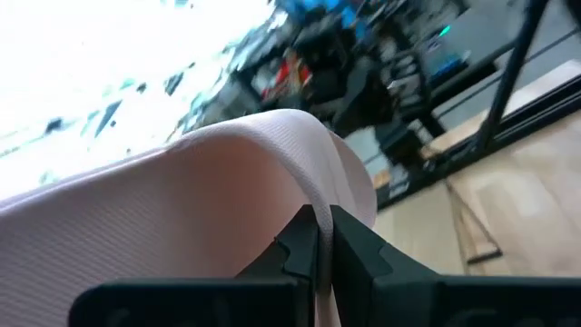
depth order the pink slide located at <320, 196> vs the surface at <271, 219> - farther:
The surface at <271, 219>.
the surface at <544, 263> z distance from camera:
38.2 cm.
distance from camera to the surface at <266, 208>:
15.1 cm.
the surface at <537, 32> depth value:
45.3 cm.
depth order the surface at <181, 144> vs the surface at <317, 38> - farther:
The surface at <317, 38>.
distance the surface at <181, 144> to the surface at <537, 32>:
57.7 cm.
